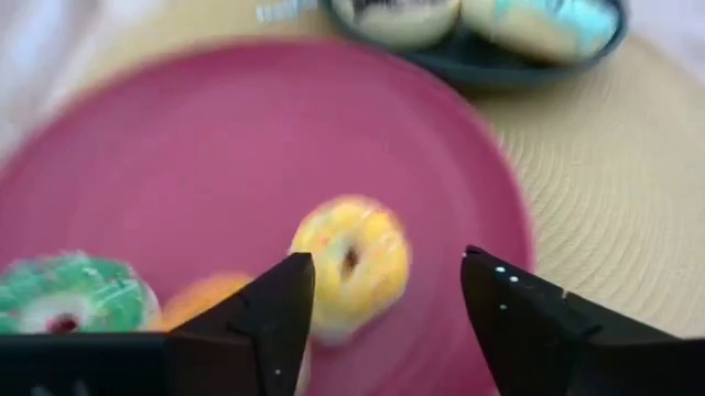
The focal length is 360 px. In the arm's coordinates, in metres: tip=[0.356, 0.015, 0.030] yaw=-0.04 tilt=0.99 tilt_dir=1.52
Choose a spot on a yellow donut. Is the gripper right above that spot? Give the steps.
Yellow donut: at (347, 264)
Going straight down, the gripper lands at: (386, 275)
Error right in the picture ≈ -0.013 m
Error up in the picture ≈ 0.004 m
Picture right, in the arm's axes = (cos(yaw), sin(yaw)) = (cos(-0.04), sin(-0.04)) = (0.999, -0.040)
Picture up, in the arm's axes = (-sin(yaw), cos(yaw)) = (0.040, 0.999)
Move = error right · picture right + error up · picture up = -0.013 · (0.999, -0.040) + 0.004 · (0.040, 0.999) = (-0.013, 0.005) m
Goal = tip + move = (0.356, 0.015) + (-0.013, 0.005) = (0.343, 0.020) m
Length of the move = √((-0.013)² + 0.005²) = 0.014 m
Lined up (within 0.02 m)? 0.014 < 0.02, so yes
